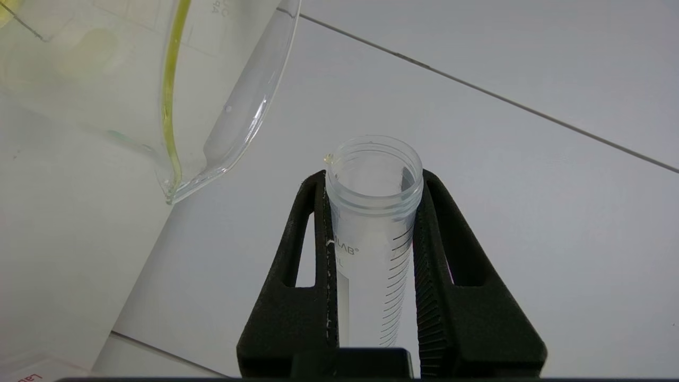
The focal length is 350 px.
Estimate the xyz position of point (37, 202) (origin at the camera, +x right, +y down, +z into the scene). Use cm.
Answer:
(-15.8, 0.4, 17.8)

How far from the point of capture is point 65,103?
0.558 ft

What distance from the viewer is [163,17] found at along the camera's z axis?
218mm

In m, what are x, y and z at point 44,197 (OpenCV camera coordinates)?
(-0.156, 0.001, 0.180)

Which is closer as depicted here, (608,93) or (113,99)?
(113,99)

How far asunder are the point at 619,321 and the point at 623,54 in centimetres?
33.4

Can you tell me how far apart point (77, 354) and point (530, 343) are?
1.075ft

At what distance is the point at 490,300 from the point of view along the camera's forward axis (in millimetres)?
104

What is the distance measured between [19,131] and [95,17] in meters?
0.064

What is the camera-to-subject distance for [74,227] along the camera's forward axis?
211 mm

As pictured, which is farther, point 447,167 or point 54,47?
point 447,167

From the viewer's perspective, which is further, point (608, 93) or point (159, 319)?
point (608, 93)

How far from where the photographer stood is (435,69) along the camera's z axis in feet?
1.367

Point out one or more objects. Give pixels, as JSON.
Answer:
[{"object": "apparently empty tube", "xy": [374, 175]}]

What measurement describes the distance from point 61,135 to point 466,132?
0.372 m

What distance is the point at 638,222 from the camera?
1.333ft

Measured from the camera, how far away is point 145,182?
0.272 metres

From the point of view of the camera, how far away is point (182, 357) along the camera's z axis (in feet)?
1.095
